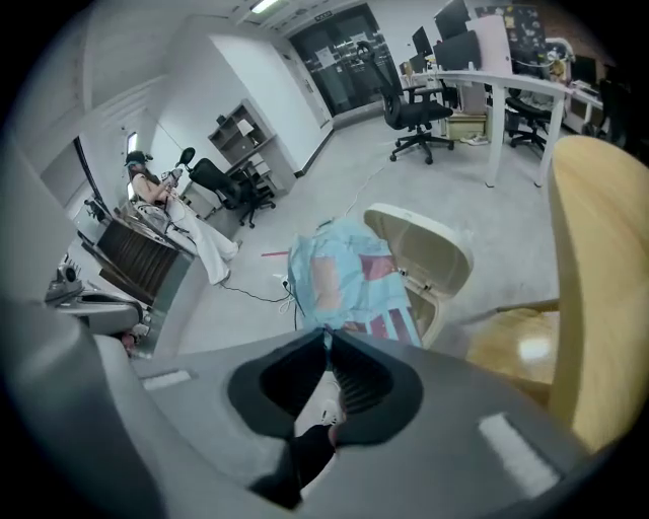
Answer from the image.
Please report the distance between the lens and pixel column 276, row 195. In metres, please.
roughly 2.15 m
The bin at column 426, row 254 closer than 0.1 m to the lens? (Y/N)
If something is missing from the image, reply 'can't see it'.
N
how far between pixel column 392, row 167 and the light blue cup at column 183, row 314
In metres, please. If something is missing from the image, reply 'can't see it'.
can't see it
